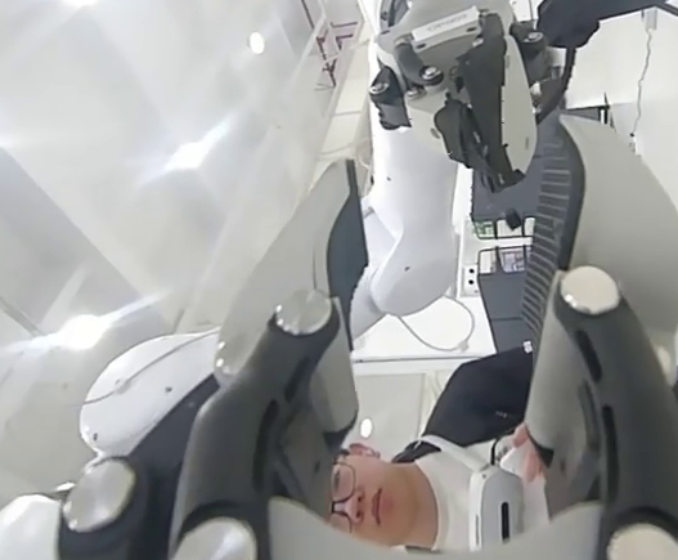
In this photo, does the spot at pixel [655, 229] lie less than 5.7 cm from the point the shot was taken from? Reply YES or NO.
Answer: NO
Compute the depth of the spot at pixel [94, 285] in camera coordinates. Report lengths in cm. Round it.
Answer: 465 cm
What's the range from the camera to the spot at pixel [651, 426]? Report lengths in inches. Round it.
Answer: 3 in
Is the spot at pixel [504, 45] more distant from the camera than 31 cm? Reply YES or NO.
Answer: NO
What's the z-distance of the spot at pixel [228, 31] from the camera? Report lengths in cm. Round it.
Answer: 512 cm
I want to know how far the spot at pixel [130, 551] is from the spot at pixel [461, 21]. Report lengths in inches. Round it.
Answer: 10 in
